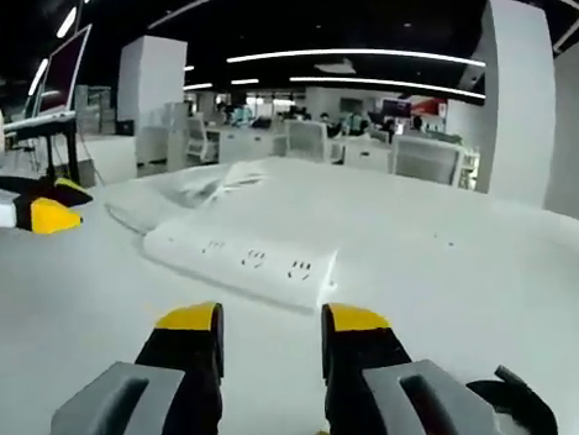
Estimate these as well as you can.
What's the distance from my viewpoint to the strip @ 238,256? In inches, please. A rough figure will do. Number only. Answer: 10
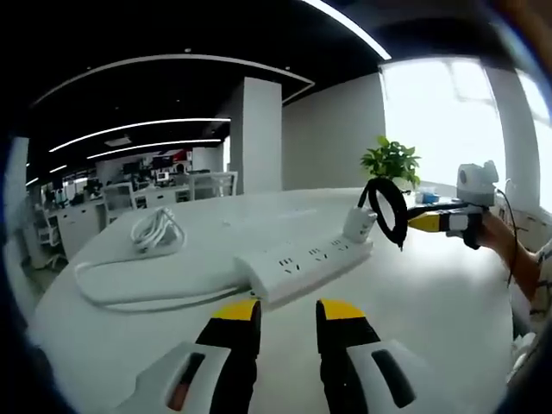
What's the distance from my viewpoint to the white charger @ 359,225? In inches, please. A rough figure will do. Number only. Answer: 10
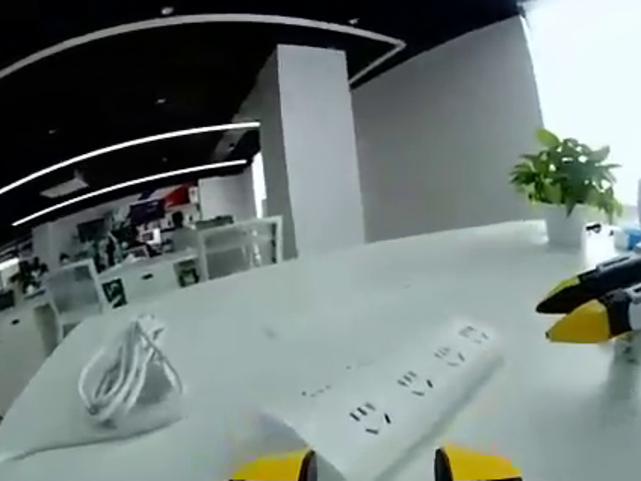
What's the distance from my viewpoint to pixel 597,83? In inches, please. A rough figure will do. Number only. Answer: 54
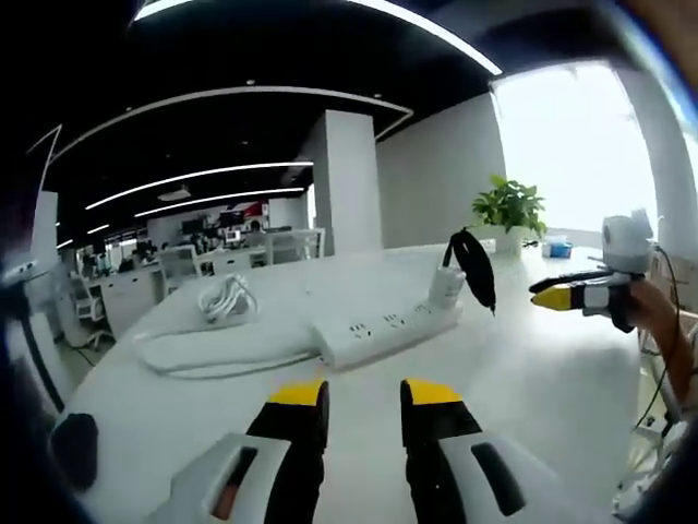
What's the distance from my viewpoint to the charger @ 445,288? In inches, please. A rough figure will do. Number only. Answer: 11
